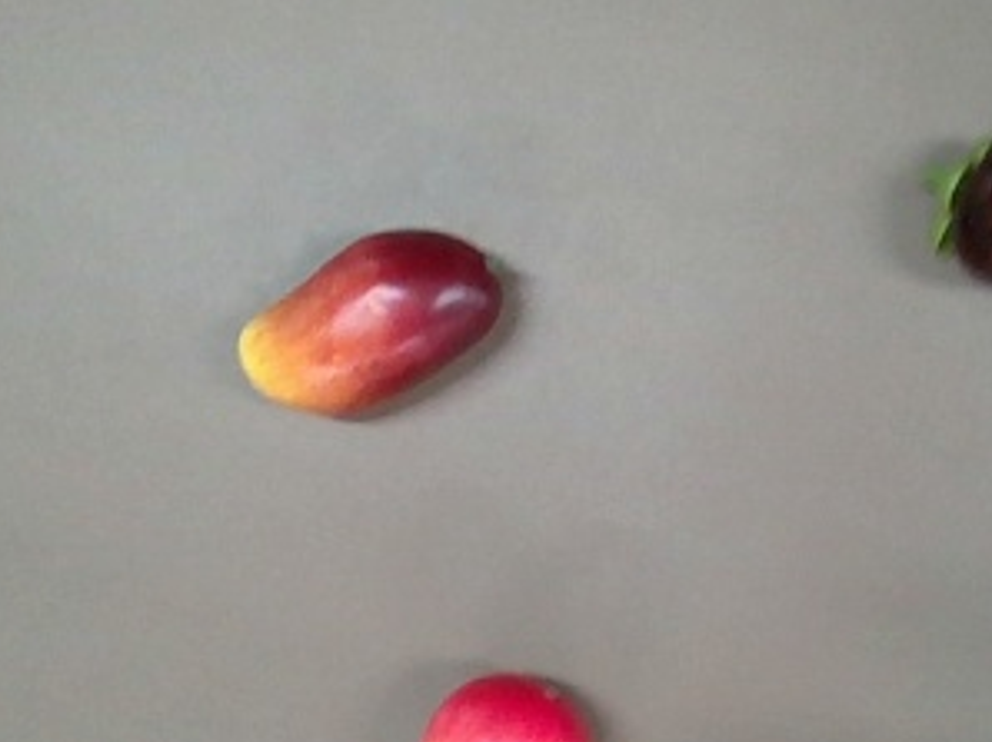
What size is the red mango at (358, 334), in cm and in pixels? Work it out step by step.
Physical size: about 11.3 cm
Edges: (272, 399), (474, 247)
Apparent size = sqrt((474 - 272)^2 + (399 - 247)^2) = 253 px
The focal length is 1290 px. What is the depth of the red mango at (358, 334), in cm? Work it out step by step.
Depth = focal length * physical size / apparent size = 1290 * 11.3 / 253 = 57.6 cm
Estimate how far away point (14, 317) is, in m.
0.634
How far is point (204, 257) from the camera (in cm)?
61.9
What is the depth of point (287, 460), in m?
0.625
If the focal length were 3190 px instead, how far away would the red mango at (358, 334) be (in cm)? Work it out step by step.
Depth = focal length * physical size / apparent size = 3190 * 11.3 / 253 = 142.5 cm
